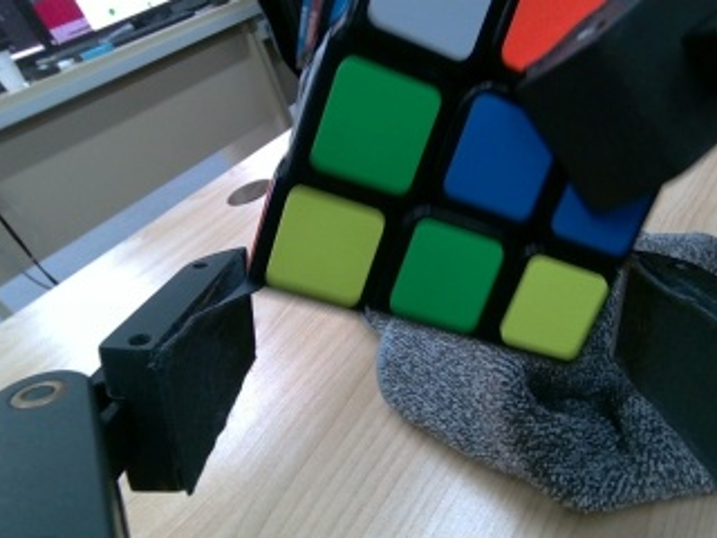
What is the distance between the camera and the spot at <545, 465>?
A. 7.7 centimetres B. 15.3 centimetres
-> B.
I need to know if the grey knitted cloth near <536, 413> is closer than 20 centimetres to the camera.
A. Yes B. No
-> A.
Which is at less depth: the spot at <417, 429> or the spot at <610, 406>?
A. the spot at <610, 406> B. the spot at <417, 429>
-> A.
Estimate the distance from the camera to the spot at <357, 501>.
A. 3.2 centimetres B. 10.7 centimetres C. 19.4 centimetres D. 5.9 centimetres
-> C.
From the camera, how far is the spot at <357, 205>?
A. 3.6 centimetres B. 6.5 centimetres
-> B.
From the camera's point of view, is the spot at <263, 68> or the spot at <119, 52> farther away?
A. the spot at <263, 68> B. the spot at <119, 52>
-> A.
